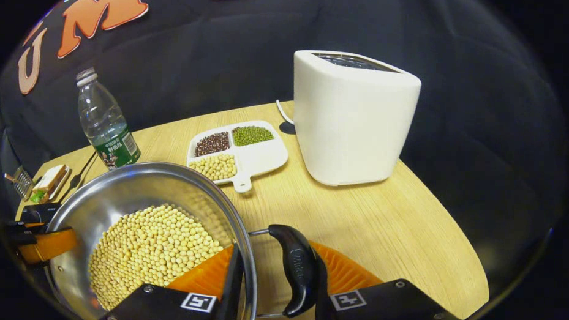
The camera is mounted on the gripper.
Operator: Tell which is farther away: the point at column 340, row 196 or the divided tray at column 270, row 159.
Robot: divided tray at column 270, row 159
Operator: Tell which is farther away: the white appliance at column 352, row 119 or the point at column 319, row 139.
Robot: point at column 319, row 139
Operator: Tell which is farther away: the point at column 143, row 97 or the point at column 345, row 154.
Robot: point at column 143, row 97
